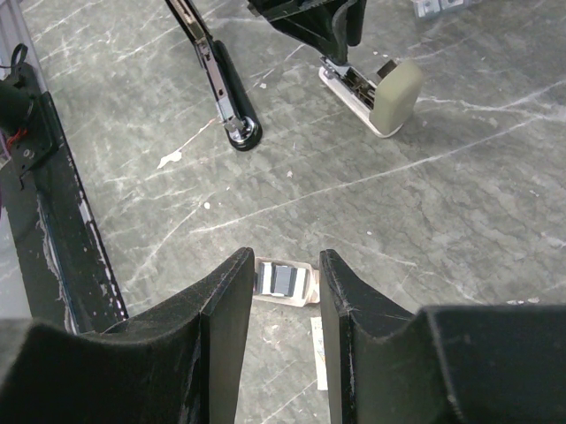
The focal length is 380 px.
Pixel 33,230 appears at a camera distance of 50 centimetres.
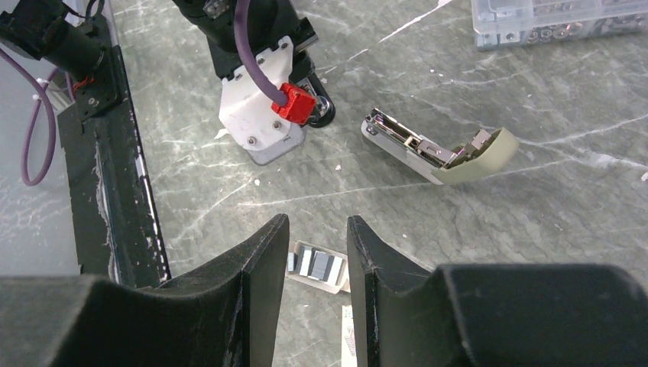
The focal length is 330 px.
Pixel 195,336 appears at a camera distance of 5 centimetres.
